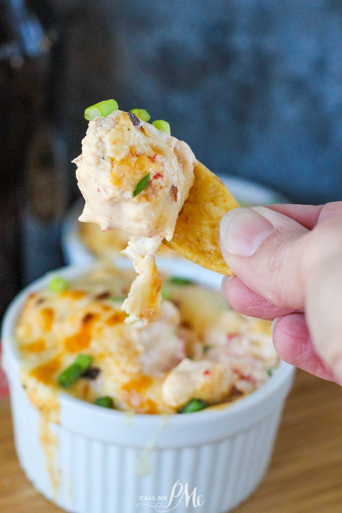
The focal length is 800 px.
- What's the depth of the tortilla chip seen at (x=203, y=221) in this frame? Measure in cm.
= 19.8
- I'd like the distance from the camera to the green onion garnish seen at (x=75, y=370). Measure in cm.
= 23.9
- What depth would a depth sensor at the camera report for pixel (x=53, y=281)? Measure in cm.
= 27.7
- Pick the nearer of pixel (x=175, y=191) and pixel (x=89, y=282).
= pixel (x=175, y=191)
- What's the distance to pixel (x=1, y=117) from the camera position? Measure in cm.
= 33.0
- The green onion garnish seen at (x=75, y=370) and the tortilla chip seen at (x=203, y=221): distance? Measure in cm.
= 7.0
